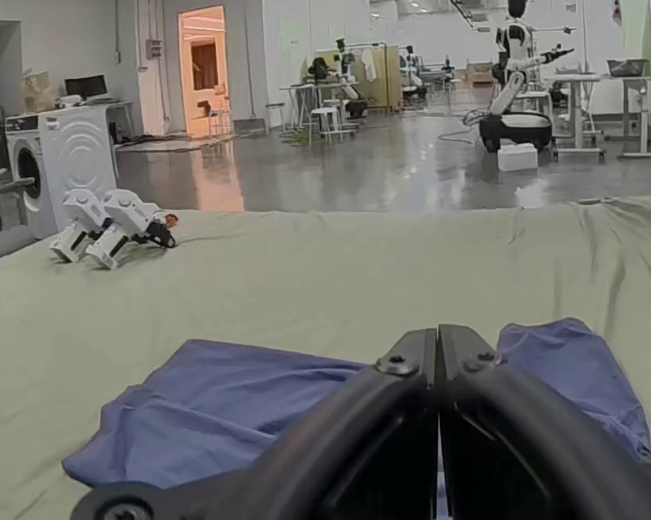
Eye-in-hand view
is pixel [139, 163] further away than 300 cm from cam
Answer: Yes.
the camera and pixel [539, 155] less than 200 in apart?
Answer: Yes.
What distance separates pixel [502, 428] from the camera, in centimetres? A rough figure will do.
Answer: Roughly 8 cm.
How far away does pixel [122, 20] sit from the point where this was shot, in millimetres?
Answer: Approximately 6806 mm.
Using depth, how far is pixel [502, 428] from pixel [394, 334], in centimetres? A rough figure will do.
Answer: Estimated: 64 cm.
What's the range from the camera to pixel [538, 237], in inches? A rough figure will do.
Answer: Close to 37 in.
